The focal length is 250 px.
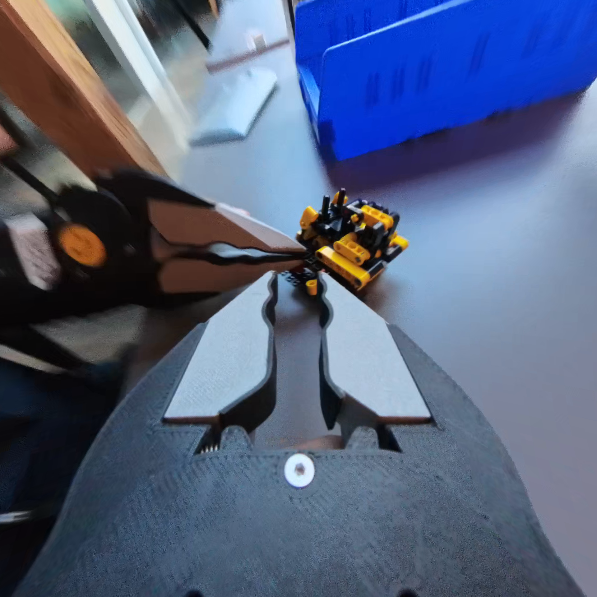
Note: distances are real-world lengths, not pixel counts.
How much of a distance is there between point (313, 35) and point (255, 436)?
483 millimetres

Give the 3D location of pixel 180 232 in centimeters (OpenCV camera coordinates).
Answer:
(-7.6, -4.2, 16.0)

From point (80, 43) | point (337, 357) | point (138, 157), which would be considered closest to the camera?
point (337, 357)

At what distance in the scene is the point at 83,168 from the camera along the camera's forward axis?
818mm

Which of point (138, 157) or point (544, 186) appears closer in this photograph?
point (544, 186)

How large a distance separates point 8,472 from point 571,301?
447mm

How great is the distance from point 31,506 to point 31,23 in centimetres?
97.6

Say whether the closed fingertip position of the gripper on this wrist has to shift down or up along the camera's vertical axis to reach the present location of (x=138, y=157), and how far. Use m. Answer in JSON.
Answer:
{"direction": "up", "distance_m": 0.462}

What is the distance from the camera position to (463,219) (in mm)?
212

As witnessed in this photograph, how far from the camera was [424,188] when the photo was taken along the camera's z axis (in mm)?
242

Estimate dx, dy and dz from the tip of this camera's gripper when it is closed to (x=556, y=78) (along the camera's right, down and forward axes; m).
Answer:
(0.255, -0.203, 0.094)

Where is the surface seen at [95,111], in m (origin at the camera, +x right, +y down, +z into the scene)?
(-0.575, -0.528, 0.708)

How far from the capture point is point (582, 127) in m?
0.235

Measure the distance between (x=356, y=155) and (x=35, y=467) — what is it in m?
0.445

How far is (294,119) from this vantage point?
1.241ft

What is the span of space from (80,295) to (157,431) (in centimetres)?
17.0

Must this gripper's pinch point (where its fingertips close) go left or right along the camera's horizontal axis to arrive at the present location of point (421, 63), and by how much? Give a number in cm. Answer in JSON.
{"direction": "right", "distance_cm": 10.9}

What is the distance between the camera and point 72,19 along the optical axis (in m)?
3.008

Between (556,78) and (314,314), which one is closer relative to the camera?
(314,314)

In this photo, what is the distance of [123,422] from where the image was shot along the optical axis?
6.2 cm

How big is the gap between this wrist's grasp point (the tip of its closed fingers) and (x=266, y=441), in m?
0.105

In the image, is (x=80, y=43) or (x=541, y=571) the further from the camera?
(x=80, y=43)

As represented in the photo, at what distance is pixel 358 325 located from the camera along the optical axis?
0.311 ft

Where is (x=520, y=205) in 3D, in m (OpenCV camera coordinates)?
(0.183, -0.076, 0.206)

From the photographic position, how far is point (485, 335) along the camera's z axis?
0.529 feet

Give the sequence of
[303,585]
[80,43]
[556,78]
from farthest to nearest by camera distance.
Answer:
1. [80,43]
2. [556,78]
3. [303,585]
